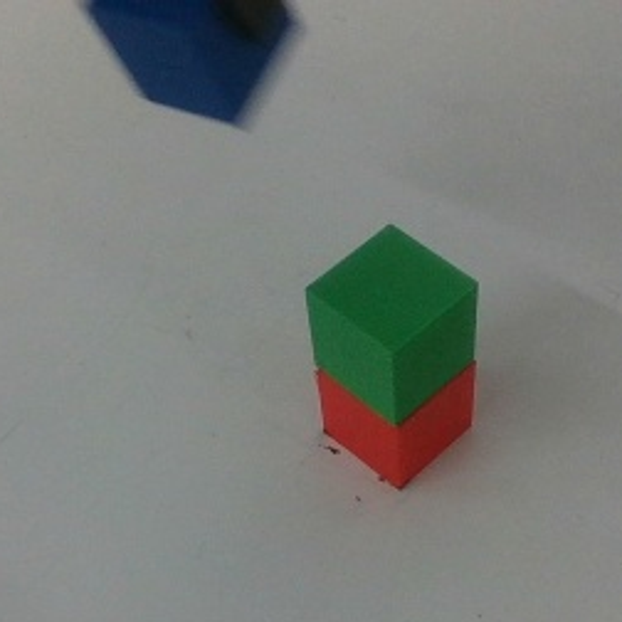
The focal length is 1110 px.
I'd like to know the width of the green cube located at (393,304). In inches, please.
roughly 2.7 inches
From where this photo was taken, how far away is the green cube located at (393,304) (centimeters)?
roughly 43.4 centimeters
